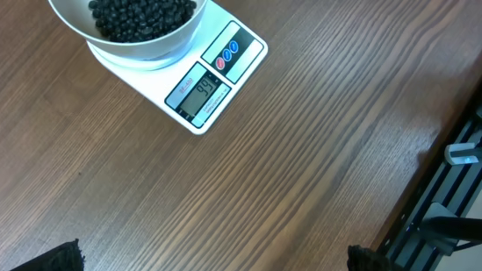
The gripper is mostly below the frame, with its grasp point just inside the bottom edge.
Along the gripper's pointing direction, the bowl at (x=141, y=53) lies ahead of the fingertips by 23.2cm.
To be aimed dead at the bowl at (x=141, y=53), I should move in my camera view up.
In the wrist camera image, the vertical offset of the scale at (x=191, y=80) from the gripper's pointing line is 0.6cm up.
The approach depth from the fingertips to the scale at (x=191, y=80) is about 28.0cm.
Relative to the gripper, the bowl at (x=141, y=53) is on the left.
